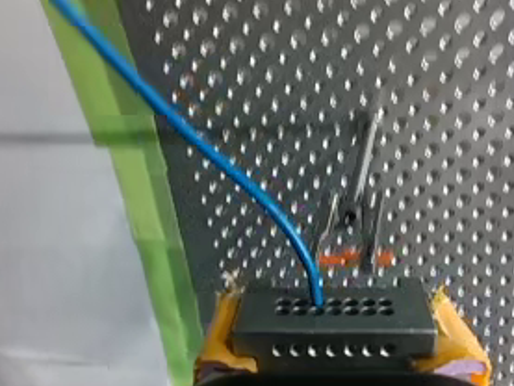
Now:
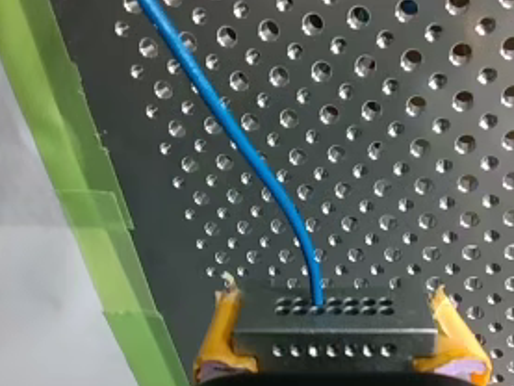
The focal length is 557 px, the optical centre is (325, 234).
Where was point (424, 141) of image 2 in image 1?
hidden
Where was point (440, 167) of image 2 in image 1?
hidden
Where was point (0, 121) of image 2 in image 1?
[137, 316]
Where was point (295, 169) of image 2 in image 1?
hidden
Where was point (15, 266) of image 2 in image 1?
out of view
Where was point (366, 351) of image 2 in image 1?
moved
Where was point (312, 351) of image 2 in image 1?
moved
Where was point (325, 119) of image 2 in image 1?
hidden
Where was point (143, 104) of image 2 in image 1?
hidden
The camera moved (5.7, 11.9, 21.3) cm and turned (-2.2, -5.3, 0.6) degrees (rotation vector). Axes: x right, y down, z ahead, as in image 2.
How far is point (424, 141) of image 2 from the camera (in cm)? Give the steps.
Match in image 1: hidden, so can't triangulate
Depth ≈ 26.1 cm
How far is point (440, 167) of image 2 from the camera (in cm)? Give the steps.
Match in image 1: hidden, so can't triangulate
Depth ≈ 26.5 cm
